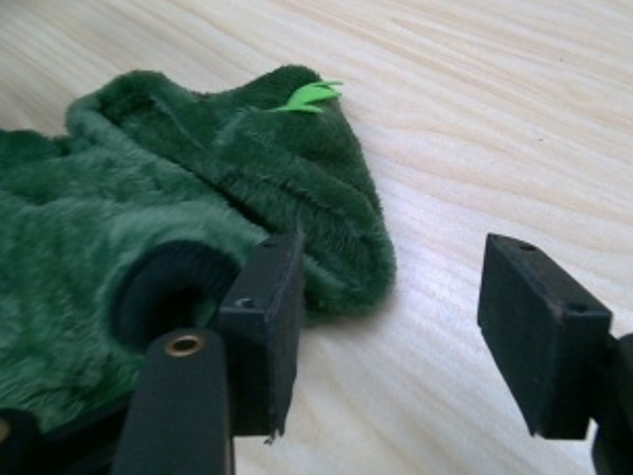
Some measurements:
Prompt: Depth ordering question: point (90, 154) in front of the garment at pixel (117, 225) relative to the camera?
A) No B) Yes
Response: A

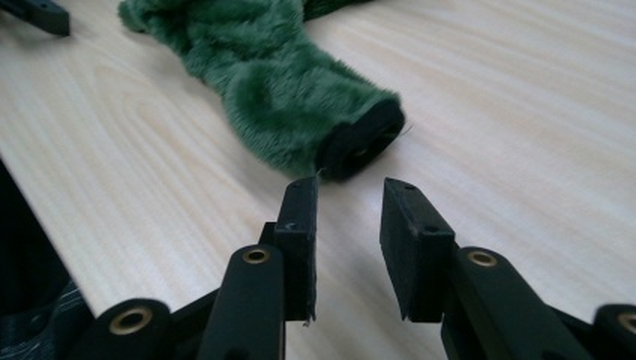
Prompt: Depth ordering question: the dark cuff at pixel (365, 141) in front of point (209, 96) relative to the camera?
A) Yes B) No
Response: A

